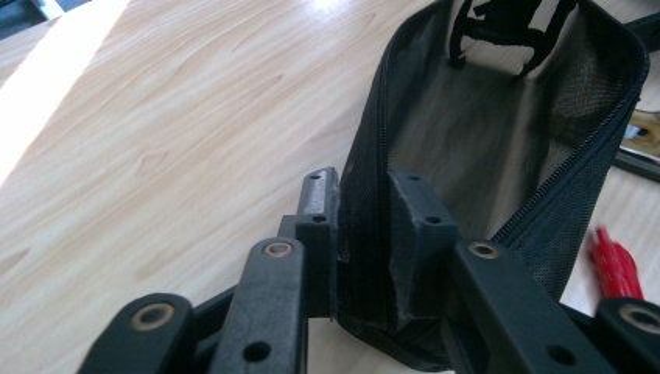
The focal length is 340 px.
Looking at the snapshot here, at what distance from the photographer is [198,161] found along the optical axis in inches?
7.91

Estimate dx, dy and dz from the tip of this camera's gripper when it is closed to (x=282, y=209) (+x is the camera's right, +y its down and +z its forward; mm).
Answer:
(-35, 4, 69)

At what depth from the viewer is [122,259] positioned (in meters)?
0.171

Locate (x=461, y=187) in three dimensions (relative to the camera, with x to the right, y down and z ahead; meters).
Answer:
(0.073, 0.000, 0.187)

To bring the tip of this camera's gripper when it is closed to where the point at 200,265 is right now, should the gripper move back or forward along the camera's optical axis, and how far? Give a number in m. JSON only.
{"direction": "forward", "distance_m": 0.055}

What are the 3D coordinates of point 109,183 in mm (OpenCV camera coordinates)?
(-128, -3, 195)

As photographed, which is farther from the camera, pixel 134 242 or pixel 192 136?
pixel 192 136

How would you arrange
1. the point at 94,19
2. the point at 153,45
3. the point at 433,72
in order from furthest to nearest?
1. the point at 94,19
2. the point at 153,45
3. the point at 433,72

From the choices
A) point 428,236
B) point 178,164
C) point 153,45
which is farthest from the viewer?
point 153,45

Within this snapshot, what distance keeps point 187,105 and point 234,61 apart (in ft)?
0.162

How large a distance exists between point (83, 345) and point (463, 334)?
16.6 cm

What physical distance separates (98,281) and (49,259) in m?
0.032

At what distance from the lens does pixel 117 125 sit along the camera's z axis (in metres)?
0.217

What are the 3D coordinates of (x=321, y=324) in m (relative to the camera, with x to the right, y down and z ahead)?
(-0.004, 0.062, 0.153)

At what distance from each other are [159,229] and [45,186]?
8.1 centimetres

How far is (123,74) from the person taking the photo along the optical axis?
0.243 meters

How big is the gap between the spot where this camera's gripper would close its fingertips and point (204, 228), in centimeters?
10.1

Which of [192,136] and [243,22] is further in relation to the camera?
[243,22]

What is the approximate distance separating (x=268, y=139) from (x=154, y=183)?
0.070m

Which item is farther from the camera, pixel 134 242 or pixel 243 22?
pixel 243 22

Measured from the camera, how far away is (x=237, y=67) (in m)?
0.242

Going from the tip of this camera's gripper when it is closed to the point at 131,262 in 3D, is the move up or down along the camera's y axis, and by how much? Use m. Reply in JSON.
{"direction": "down", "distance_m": 0.031}

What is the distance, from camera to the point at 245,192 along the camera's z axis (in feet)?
0.619

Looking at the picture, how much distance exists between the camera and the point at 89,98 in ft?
0.758

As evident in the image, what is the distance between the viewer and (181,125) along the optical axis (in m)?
0.216

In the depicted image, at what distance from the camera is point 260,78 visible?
23.5 centimetres

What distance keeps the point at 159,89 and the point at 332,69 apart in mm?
121
